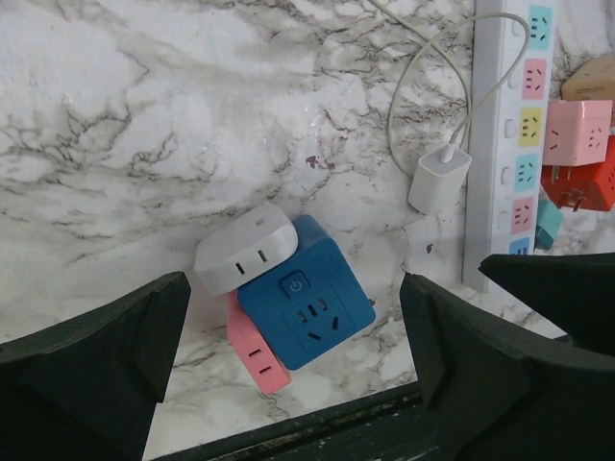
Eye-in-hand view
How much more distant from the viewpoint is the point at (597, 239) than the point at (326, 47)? 27.3 centimeters.
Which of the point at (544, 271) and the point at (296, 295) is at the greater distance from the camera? The point at (544, 271).
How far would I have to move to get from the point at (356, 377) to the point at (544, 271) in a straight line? 18.4 centimeters.
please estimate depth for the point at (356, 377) 33.9 centimeters.
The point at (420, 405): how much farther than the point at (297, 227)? 16.8 centimeters.
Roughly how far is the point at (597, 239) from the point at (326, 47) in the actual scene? 50.3 centimeters.
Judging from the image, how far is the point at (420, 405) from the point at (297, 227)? 28.0 centimeters.
